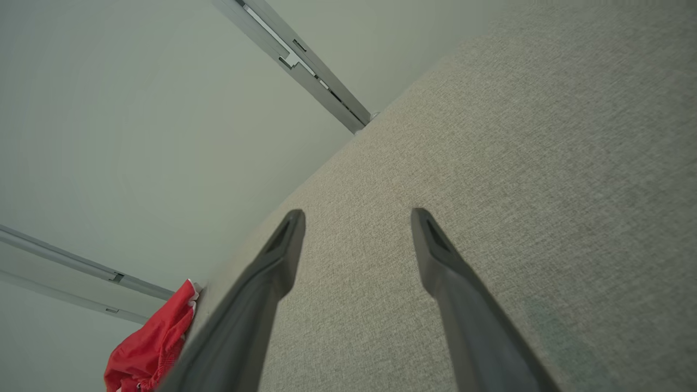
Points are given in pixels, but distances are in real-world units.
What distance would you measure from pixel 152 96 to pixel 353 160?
542 millimetres

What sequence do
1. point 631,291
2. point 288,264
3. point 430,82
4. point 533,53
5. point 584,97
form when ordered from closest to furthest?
point 288,264
point 631,291
point 584,97
point 533,53
point 430,82

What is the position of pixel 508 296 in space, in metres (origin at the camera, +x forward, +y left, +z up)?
(0.150, -0.091, -0.058)

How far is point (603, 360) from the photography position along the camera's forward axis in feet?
0.372

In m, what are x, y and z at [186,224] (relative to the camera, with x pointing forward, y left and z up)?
(0.807, 0.489, -0.091)

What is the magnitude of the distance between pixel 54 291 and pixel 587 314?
3.871 ft

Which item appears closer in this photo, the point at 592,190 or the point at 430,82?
the point at 592,190

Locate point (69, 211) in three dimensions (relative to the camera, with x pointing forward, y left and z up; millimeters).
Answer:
(720, 781, -49)

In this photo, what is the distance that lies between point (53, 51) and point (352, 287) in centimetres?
76.7

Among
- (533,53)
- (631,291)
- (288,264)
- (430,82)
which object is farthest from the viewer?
(430,82)

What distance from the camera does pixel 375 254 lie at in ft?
0.756

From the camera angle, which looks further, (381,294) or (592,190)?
(381,294)

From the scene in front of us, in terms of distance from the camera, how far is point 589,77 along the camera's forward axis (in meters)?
0.187

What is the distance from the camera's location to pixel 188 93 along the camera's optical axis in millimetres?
606

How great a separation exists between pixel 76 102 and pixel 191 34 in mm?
313

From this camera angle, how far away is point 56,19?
48.3 centimetres

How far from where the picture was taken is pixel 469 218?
0.190m

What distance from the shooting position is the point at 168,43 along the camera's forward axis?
1.790ft

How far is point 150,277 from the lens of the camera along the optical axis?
92.3 cm

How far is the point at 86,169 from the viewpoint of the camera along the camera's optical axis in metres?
0.663

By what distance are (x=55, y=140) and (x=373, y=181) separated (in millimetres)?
800

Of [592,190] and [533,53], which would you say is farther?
[533,53]

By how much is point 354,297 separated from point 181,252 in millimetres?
855
